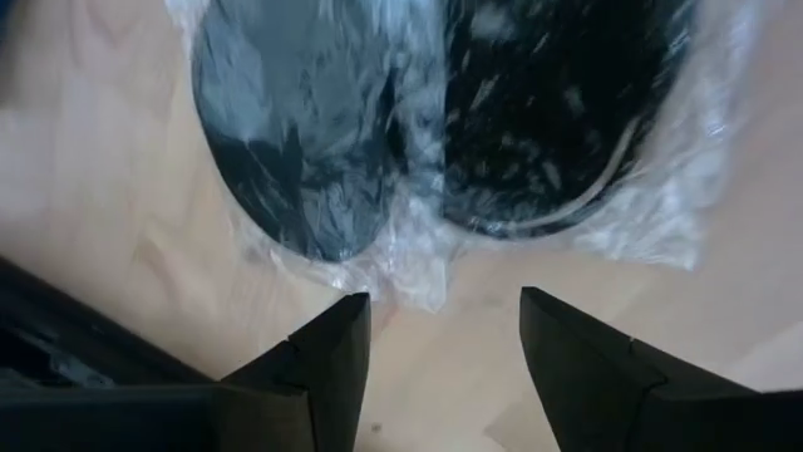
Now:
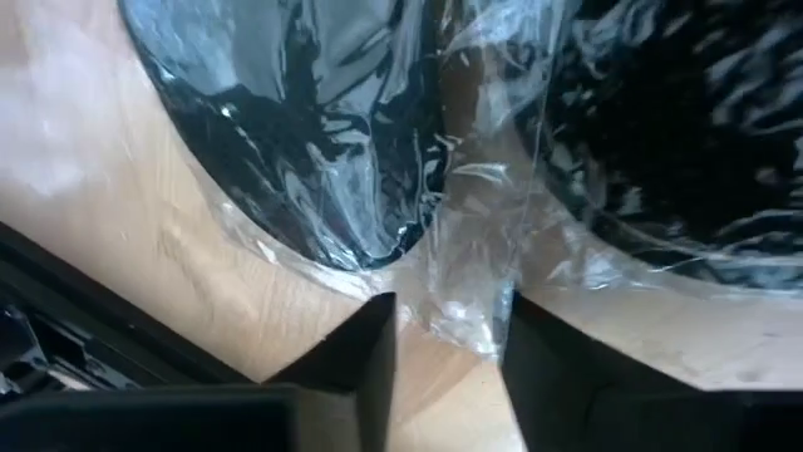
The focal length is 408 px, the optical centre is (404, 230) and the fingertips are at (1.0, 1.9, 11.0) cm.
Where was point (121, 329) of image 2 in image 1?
[82, 327]
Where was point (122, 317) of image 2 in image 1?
[85, 320]
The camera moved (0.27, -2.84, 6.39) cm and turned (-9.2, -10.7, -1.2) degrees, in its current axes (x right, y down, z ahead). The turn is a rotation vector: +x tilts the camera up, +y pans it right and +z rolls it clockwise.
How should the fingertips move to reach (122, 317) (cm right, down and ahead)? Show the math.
Match in image 1: (85, 320)
Lens distortion: small
Corrected for the turn = (85, 320) rotated by (9.2, 10.7, 1.2) degrees = (197, 242)
Parallax in x = 197 − 122 = 75 px
Pixels from centre = 197 − 404 = -207 px
Depth = (focal length × move right − pixels from centre × move ahead) / parallax = (408 × 0.27 − (-207) × 6.39) / 75 = (110.16 − (-1322.73)) / 75 = 1432.89 / 75 = 19.1 cm
Right of the camera ≈ -13.4 cm
Down from the camera ≈ 4.1 cm
From the fingertips = (right, down, depth) − fingertips = (-13.4, 4.1, 19.1) − (1.0, 1.9, 11.0) = (-14.4, 2.2, 8.1) cm
Would the fingertips close on that exact spot? no
